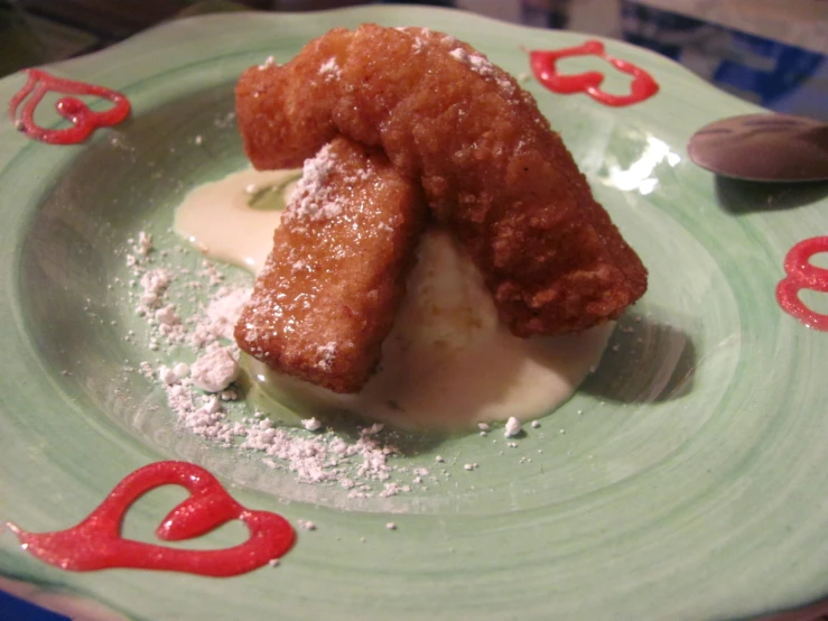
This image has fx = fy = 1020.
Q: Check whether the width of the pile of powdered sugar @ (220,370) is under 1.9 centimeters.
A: nope
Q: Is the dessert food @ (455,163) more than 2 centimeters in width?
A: yep
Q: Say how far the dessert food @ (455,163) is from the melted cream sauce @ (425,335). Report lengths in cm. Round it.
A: 5 centimeters
